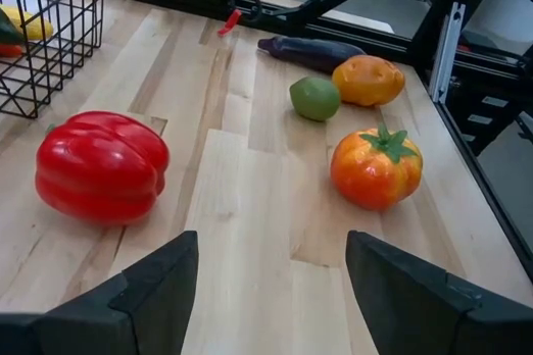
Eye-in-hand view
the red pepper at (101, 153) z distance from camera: 21.1 centimeters
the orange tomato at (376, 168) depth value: 28.3 centimeters
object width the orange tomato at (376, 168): 7.9 centimeters
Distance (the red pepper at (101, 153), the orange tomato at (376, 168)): 21.7 centimeters
